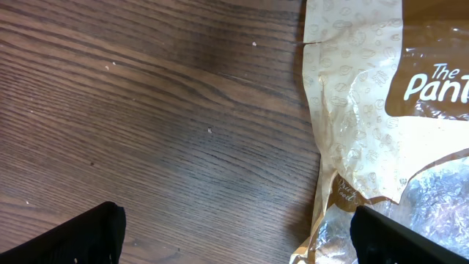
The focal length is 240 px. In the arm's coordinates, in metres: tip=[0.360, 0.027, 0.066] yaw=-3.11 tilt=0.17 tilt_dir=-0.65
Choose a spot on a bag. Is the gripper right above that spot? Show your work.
Bag: pixel (386, 70)
Spot straight below the gripper: (248, 146)
Gap right in the picture ≈ 0.067 m
Gap up in the picture ≈ 0.055 m
Picture right, in the arm's axes = (cos(yaw), sin(yaw)) = (cos(-3.11), sin(-3.11)) = (-1.000, -0.032)
Picture up, in the arm's axes = (-sin(yaw), cos(yaw)) = (0.032, -1.000)
Move = gap right × picture right + gap up × picture up = 0.067 × (-1.000, -0.032) + 0.055 × (0.032, -1.000) = (-0.065, -0.057) m
New position = tip + move = (0.360, 0.027) + (-0.065, -0.057) = (0.295, -0.030) m
Length of the move = √((-0.065)² + (-0.057)²) = 0.086 m
Lined up (within 0.02 m)? 0.086 ≥ 0.02, so no
